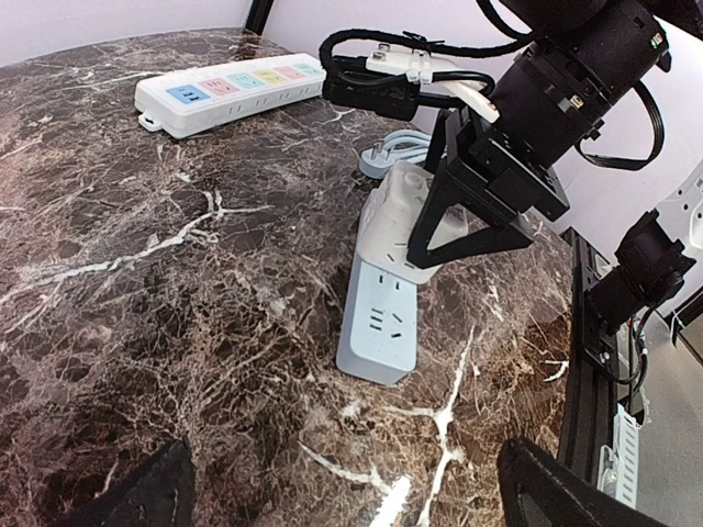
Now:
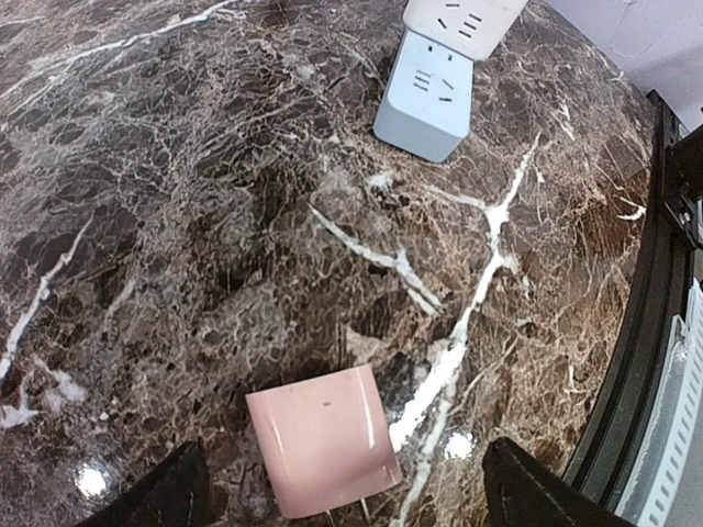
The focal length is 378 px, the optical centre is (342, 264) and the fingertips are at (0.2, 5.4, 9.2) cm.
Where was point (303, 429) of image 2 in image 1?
out of view
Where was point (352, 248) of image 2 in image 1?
[336, 473]
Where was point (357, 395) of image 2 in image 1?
out of view
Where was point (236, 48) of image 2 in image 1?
[215, 282]
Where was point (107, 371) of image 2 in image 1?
out of view
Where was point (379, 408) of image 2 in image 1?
out of view
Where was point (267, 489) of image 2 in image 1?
out of view
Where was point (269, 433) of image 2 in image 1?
out of view
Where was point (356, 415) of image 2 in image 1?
out of view
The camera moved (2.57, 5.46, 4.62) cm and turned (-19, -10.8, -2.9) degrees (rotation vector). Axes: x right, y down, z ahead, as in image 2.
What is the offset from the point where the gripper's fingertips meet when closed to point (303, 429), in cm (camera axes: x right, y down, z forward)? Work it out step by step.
In image 1: out of view, so can't triangulate
Estimated depth ≈ 10.4 cm
Right of the camera ≈ -1.1 cm
Down from the camera ≈ 4.9 cm
Offset = (right, down, depth) - fingertips = (-1.1, 4.9, 10.4) - (0.2, 5.4, 9.2) = (-1.3, -0.5, 1.2) cm
Would closing now pinch that exact spot? maybe
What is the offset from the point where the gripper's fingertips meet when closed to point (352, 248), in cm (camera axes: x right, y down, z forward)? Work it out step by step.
In image 1: (336, 473)
Lens distortion: too large to triangulate
Estimated depth ≈ 16.0 cm
Right of the camera = (x - centre x) * depth / focal length = (352 - 342) * 16.0 / 378 = 0.4 cm
Down from the camera = (y - centre y) * depth / focal length = (248 - 264) * 16.0 / 378 = -0.7 cm
Offset = (right, down, depth) - fingertips = (0.4, -0.7, 16.0) - (0.2, 5.4, 9.2) = (0.2, -6.1, 6.8) cm
Would closing now pinch that exact spot? no
